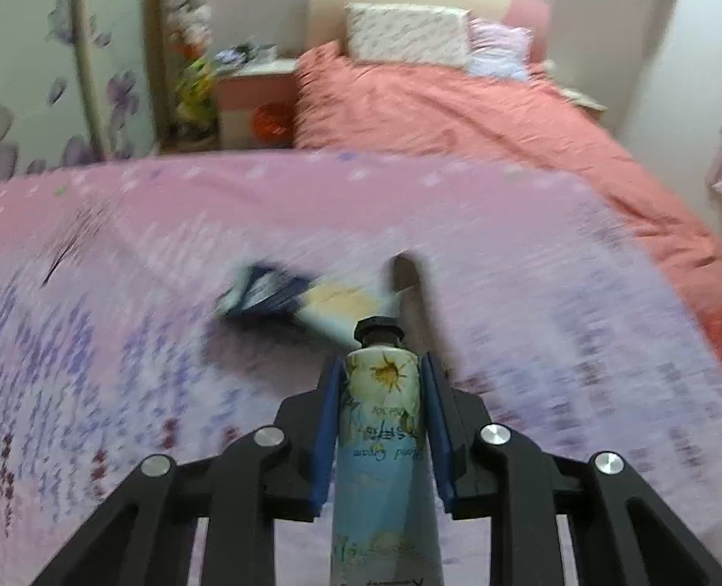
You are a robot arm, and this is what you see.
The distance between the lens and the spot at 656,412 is 0.215 m.
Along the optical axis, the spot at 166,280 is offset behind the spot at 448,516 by 0.099 m.
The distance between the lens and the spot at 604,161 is 1.207 m.
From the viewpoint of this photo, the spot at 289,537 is 0.162 m away.
